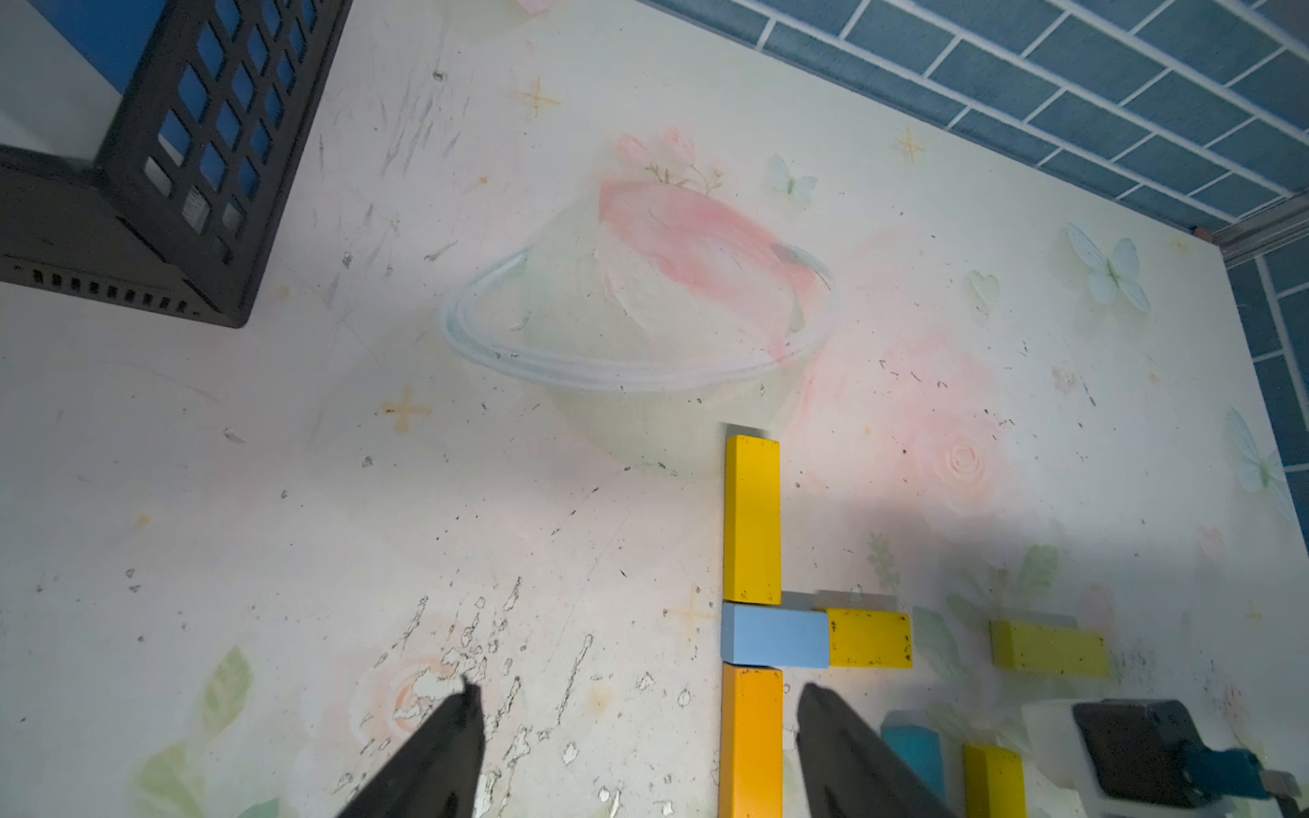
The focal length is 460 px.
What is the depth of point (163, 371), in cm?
21.2
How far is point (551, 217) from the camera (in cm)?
28.7
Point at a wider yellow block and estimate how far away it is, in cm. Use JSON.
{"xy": [992, 768], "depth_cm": 27.3}
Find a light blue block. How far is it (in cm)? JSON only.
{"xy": [770, 637], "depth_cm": 25.1}
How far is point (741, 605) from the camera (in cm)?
25.1
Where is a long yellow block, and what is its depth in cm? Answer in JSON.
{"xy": [752, 515], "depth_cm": 26.5}
